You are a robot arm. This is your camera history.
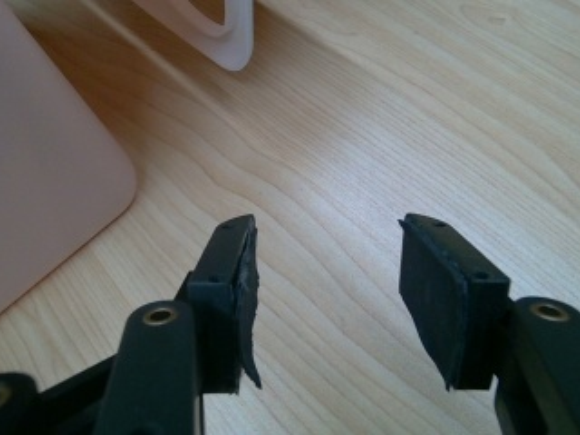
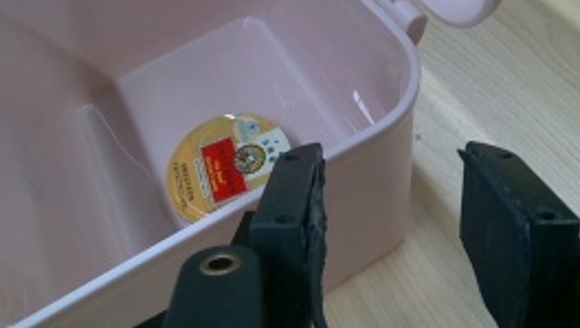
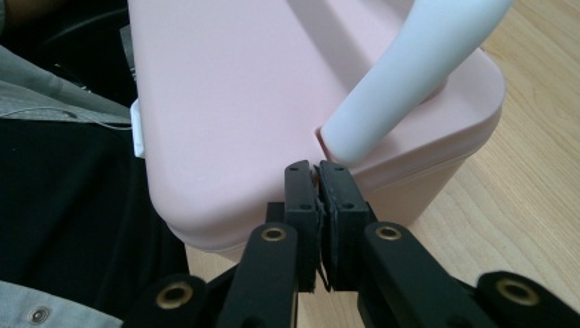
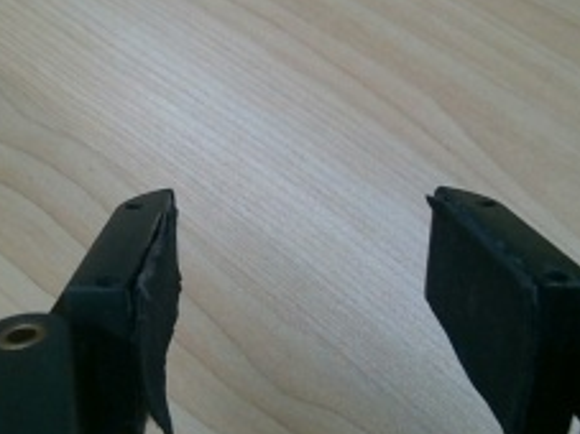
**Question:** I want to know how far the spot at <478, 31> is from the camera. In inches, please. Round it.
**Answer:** 9

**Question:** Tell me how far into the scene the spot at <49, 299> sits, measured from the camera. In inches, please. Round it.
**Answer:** 7

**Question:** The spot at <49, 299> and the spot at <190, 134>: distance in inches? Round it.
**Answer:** 3

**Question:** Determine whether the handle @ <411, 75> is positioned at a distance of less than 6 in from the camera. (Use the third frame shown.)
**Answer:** yep

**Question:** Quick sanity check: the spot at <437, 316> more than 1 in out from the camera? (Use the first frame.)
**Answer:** yep

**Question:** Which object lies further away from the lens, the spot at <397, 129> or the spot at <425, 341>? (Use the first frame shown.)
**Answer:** spot at <397, 129>

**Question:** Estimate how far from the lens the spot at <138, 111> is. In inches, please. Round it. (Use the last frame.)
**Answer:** 8

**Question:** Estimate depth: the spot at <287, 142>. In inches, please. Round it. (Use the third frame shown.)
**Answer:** 4

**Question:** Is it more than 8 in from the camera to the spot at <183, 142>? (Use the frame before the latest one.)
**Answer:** nope

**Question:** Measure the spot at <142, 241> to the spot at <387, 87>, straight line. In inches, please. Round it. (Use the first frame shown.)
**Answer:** 6

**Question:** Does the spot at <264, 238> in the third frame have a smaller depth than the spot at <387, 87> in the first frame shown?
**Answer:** yep

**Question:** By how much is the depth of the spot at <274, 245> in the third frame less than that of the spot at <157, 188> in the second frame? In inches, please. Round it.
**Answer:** 9

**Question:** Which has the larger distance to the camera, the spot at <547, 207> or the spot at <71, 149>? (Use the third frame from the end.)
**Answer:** spot at <71, 149>

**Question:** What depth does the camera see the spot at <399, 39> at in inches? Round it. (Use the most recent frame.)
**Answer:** 8

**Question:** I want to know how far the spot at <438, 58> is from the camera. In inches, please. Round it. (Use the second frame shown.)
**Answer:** 12

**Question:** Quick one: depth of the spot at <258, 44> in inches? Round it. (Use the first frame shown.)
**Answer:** 10

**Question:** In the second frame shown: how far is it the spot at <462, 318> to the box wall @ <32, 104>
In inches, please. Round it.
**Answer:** 11

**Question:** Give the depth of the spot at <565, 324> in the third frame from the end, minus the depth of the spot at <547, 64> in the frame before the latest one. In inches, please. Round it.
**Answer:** -9

